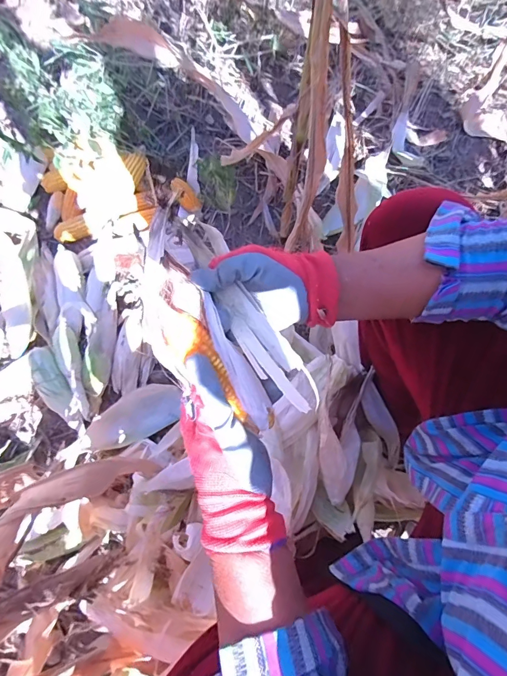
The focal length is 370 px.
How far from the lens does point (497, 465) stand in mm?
295

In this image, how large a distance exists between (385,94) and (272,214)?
37.3 cm

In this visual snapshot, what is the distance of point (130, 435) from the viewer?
0.694 m

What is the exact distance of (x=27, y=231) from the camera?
3.147 ft

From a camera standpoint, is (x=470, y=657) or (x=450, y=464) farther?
(x=450, y=464)

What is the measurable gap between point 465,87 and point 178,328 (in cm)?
104.6

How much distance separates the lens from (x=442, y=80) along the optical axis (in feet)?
3.014

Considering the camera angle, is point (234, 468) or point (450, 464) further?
point (450, 464)

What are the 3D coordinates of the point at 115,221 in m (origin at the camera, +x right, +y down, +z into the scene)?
(-0.347, -0.291, 0.940)

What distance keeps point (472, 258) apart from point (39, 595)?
0.497 metres

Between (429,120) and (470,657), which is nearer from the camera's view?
(470,657)

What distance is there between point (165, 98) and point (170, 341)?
0.923m

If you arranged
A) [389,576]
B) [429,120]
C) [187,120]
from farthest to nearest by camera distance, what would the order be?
[187,120]
[429,120]
[389,576]

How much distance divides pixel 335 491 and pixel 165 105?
0.985 m

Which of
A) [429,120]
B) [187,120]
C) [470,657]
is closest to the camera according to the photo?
[470,657]

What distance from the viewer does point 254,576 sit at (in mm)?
266

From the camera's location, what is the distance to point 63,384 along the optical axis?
2.367 ft

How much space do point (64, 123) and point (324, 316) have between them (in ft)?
3.247

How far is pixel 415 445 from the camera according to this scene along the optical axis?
1.480ft

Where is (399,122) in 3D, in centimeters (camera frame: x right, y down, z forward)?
(33.5, -49.3, 85.9)

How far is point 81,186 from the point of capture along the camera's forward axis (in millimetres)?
941

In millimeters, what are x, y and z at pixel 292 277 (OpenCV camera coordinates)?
(33, -52, 321)

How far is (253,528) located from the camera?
28.2 cm
